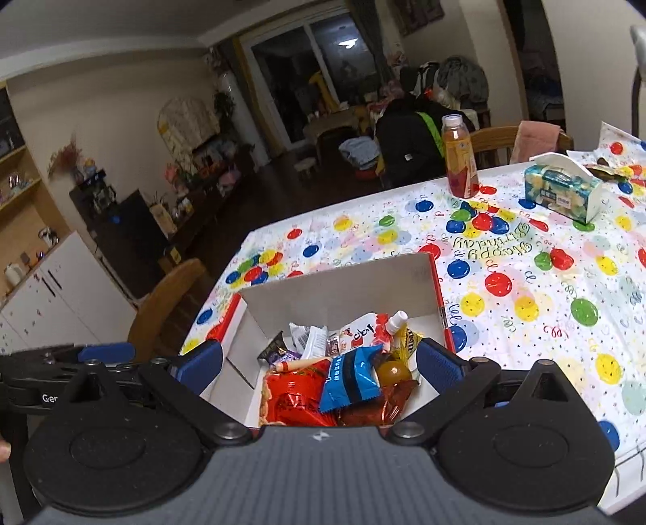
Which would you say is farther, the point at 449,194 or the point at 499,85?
the point at 499,85

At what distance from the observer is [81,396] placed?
2.36 inches

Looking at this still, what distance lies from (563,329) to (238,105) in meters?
5.085

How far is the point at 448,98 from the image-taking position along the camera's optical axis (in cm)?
179.8

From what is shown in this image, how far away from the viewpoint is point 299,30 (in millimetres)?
3783

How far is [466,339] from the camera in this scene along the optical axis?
35.4cm

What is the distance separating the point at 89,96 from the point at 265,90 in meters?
3.125

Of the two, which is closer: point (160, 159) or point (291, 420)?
point (291, 420)

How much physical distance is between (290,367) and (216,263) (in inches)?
91.15

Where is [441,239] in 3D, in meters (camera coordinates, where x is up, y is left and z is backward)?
(0.055, -0.227, -0.533)

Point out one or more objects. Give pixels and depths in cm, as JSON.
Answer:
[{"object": "red popcorn bag", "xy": [295, 398], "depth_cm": 29.1}, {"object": "yellow candy bag", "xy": [406, 343], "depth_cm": 35.6}, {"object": "juice bottle", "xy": [458, 157], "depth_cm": 56.0}, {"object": "balloon-print birthday tablecloth", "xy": [524, 282], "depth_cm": 37.9}, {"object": "tissue box", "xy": [565, 189], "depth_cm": 40.9}, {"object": "blue packet", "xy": [350, 378], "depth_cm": 28.8}]

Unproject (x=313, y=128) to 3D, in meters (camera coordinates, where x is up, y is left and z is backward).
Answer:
(1.792, 0.076, -3.565)

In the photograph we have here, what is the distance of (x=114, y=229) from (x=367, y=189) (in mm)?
2132

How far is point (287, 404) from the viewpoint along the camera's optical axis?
288mm

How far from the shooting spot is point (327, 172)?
130.94 inches

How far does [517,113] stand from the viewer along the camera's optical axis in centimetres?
170.5

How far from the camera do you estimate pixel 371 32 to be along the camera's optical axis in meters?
3.607

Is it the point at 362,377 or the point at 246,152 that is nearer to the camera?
the point at 362,377
